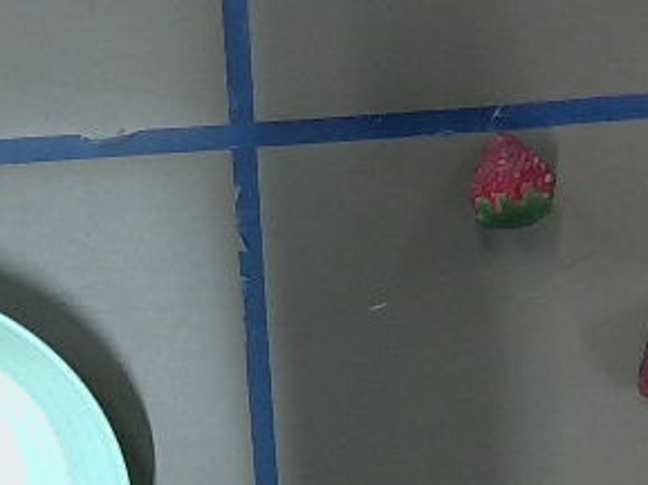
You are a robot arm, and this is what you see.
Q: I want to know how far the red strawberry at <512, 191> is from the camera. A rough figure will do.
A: The red strawberry at <512, 191> sits about 39 centimeters away.
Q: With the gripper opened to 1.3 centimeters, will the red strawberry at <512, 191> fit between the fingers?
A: No
